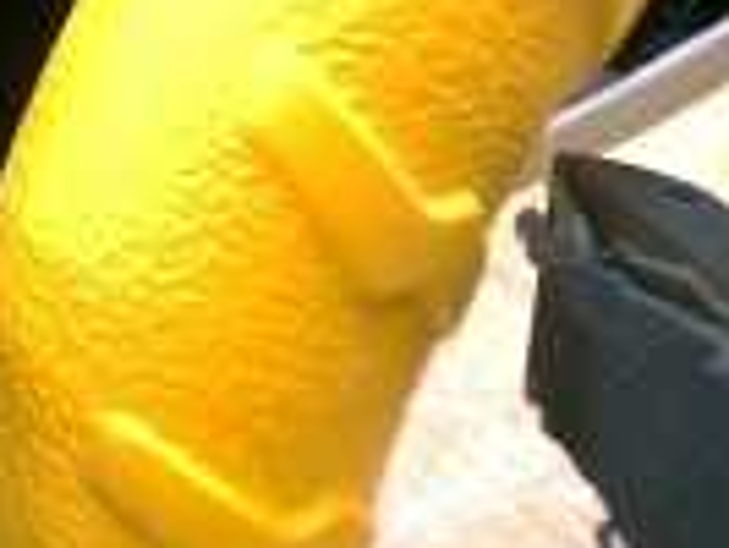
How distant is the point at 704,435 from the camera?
0.285ft

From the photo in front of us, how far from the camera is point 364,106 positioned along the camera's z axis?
95 mm

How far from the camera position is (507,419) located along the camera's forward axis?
41.2 cm

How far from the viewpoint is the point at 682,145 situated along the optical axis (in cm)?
53.9

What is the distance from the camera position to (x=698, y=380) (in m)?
0.09

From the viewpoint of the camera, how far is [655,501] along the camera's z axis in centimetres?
9.4

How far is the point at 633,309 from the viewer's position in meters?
0.09
